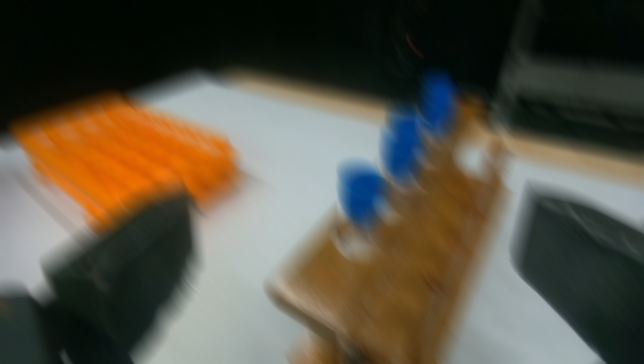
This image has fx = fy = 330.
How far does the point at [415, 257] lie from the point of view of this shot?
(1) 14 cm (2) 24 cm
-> 2
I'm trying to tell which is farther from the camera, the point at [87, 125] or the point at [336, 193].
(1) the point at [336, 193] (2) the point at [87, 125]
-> 2
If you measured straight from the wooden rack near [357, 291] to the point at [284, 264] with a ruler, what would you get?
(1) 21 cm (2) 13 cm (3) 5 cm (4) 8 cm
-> 2
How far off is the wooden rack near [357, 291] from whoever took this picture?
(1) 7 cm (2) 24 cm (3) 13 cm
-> 3
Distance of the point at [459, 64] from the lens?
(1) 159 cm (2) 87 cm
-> 1
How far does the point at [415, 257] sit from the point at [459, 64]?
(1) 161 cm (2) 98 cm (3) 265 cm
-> 1
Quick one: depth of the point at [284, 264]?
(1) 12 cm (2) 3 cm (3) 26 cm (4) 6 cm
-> 3
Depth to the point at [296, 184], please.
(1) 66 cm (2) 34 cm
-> 2
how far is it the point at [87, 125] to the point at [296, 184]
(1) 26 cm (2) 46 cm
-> 1
